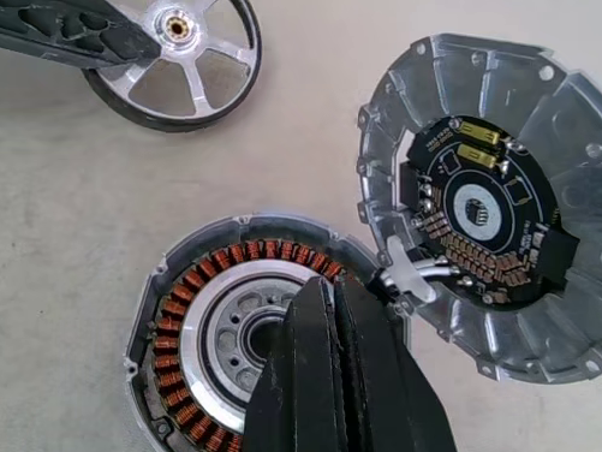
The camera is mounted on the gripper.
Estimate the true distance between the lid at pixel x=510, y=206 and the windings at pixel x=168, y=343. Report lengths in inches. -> Roughly 3.8 inches.
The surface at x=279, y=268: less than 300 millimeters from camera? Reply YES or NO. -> YES.
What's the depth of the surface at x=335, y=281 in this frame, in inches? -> Roughly 3.6 inches.
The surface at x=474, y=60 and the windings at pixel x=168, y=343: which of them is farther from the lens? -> The windings at pixel x=168, y=343.
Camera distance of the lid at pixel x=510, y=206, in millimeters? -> Roughly 107 millimeters.
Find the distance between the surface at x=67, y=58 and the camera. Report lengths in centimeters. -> Roughly 17.0 centimeters.
